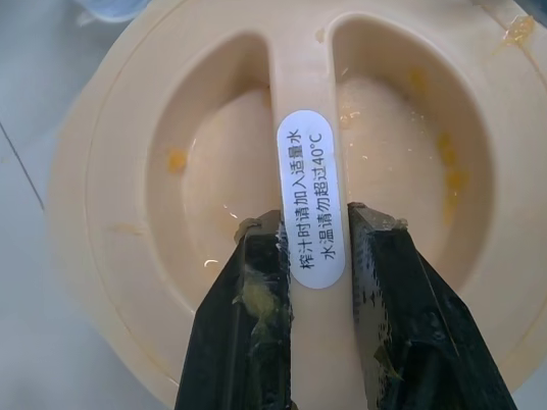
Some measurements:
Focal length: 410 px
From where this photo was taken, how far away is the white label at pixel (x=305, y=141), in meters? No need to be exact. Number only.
0.10
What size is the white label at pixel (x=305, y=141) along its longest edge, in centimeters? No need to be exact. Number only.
4
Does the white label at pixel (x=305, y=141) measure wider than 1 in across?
No.
